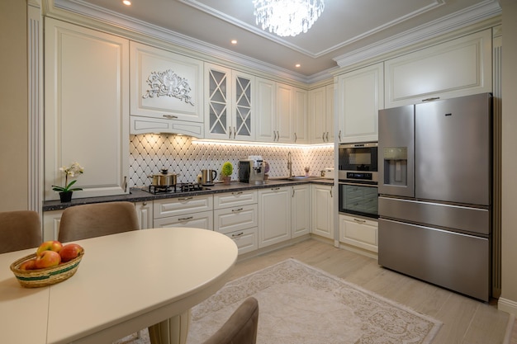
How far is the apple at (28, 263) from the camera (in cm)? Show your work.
Opposite edges: (19, 266), (35, 266)
Physical size ≈ 5.5 cm
Size in pixels = 35 - 19 = 16 px
Focal length ≈ 250 px
Depth = focal length * physical size / size in pixels = 250 * 5.5 / 16 = 85.9 cm
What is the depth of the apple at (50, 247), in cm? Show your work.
Opposite edges: (37, 249), (62, 245)
Physical size ≈ 9.5 cm
Size in pixels = sqrt((62 - 37)^2 + (249 - 245)^2) = 25 px
Depth = focal length * physical size / size in pixels = 250 * 9.5 / 25 = 95.0 cm
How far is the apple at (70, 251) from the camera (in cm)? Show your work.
Opposite edges: (60, 257), (82, 247)
Physical size ≈ 8.6 cm
Size in pixels = sqrt((82 - 60)^2 + (257 - 247)^2) = 24 px
Depth = focal length * physical size / size in pixels = 250 * 8.6 / 24 = 89.6 cm
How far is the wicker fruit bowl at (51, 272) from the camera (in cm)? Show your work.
Opposite edges: (10, 269), (80, 262)
Physical size ≈ 23.4 cm
Size in pixels = sqrt((80 - 10)^2 + (269 - 262)^2) = 70 px
Depth = focal length * physical size / size in pixels = 250 * 23.4 / 70 = 83.6 cm
